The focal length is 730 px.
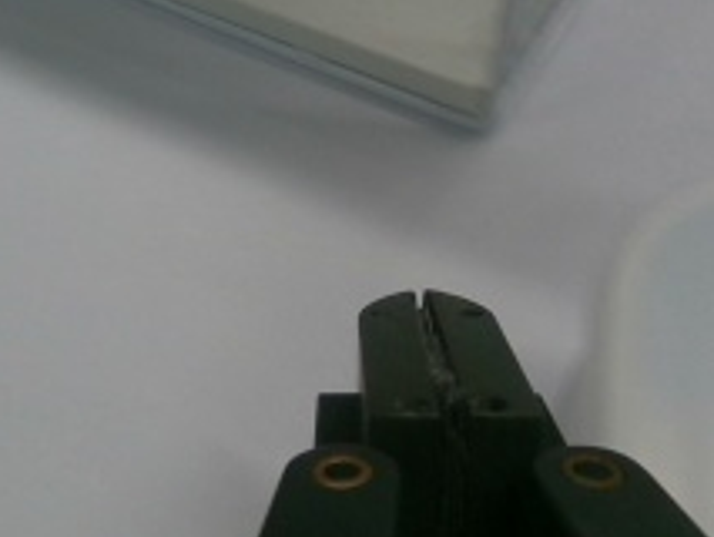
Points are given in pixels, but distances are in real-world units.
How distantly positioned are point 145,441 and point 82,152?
90 millimetres

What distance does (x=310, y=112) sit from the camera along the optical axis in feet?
0.697

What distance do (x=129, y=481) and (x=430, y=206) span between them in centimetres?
10.0

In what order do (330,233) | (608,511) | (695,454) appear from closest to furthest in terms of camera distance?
(608,511) → (695,454) → (330,233)

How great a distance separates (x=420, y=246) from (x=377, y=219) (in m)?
0.014

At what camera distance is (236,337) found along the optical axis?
6.86 inches

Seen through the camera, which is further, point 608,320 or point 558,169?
point 558,169

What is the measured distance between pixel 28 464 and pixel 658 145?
0.587ft

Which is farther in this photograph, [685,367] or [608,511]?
[685,367]

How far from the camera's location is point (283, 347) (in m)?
0.172

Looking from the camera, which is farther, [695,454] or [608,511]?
[695,454]

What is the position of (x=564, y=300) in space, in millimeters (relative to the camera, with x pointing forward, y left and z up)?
(177, -50, -8)

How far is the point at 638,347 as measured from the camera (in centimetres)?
16.9

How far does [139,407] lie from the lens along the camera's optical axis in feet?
0.543

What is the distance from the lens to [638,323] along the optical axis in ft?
0.567

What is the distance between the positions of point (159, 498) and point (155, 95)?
12.0cm

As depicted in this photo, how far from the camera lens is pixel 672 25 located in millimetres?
227

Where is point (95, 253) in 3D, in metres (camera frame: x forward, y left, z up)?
(0.189, 0.068, 0.004)

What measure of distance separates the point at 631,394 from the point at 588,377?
0.010m

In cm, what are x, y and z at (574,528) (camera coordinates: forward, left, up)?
(6.2, -1.9, -2.3)

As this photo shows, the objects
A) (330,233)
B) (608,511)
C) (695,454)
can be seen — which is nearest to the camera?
(608,511)

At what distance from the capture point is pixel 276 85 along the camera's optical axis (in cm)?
21.9

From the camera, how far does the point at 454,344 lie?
0.093 metres
